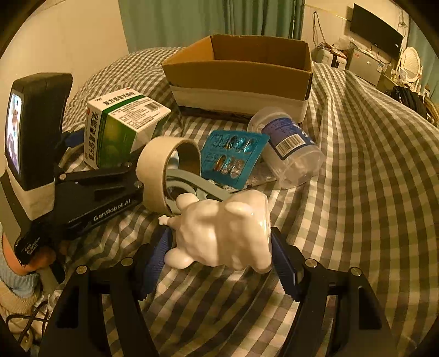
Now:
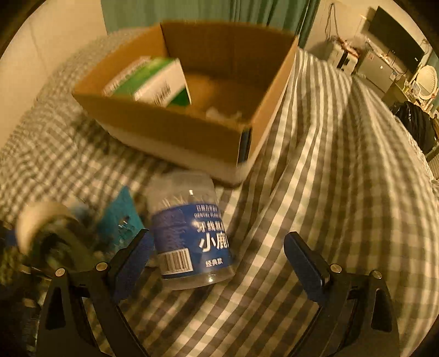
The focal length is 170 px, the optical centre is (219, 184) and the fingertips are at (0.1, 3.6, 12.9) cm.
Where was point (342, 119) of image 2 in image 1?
[344, 95]
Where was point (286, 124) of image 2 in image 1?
[312, 99]
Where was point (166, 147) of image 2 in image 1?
[245, 97]
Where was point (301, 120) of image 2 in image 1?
[320, 98]
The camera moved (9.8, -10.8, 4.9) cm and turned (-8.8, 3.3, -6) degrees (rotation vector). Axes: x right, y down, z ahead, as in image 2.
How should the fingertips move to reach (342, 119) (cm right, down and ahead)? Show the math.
In image 1: (344, 95)
Lens distortion: too large to triangulate
Depth: about 20.3 cm
Right of the camera: about 19.6 cm
Down from the camera: about -10.4 cm
From the fingertips = (right, down, depth) - fingertips = (19.6, -10.4, 20.3) - (0.1, 3.6, 12.9) = (19.5, -14.0, 7.4) cm
Would closing now pinch that exact spot? no
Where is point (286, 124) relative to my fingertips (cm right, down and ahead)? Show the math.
In image 1: (312, 99)
Lens distortion: too large to triangulate
Depth: about 20.1 cm
Right of the camera: about 8.8 cm
Down from the camera: about -7.8 cm
From the fingertips = (right, down, depth) - fingertips = (8.8, -7.8, 20.1) - (0.1, 3.6, 12.9) = (8.7, -11.4, 7.2) cm
Would closing now pinch that exact spot? no
